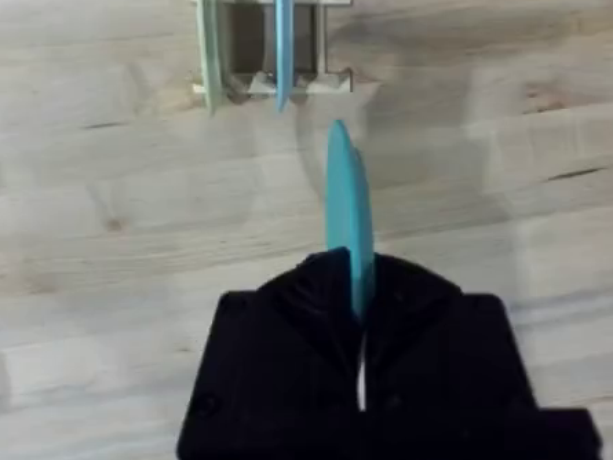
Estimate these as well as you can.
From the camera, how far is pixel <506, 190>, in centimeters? It's roughly 43.0 cm from the lens.
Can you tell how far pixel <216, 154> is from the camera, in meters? Roughly 0.439 m.
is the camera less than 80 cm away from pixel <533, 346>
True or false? true
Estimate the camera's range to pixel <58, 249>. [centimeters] The camera is 46.7 cm from pixel <58, 249>.
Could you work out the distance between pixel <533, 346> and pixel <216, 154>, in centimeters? ~34.2 cm
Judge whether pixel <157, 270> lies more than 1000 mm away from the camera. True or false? false
